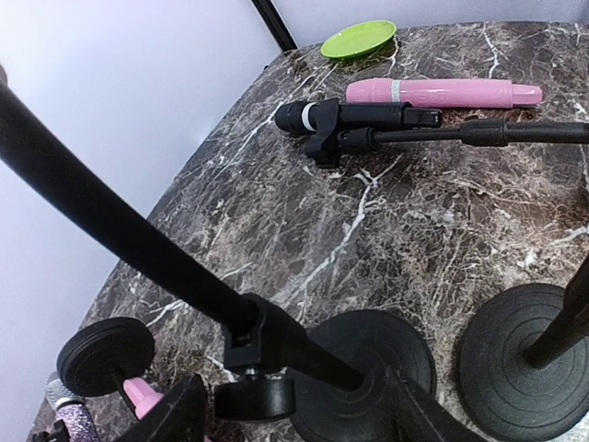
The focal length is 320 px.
Q: A person facing toward the camera: which side of the pale microphone at x=68, y=405 is the black stand pole at x=522, y=370 on for them, left or right?
A: left
Q: If the photo were flipped vertically, which side would the pale microphone at x=68, y=405 be on, left or right?
A: left
Q: Making a collage where they overlap and the real depth order is kept, which of the pale microphone at x=68, y=405 or the black stand pole at x=522, y=370 goes in front?
A: the black stand pole
Q: If a depth image from this camera shows near things brighter, would the pale microphone at x=68, y=405 appear brighter than the black stand pole at x=522, y=370?
A: no
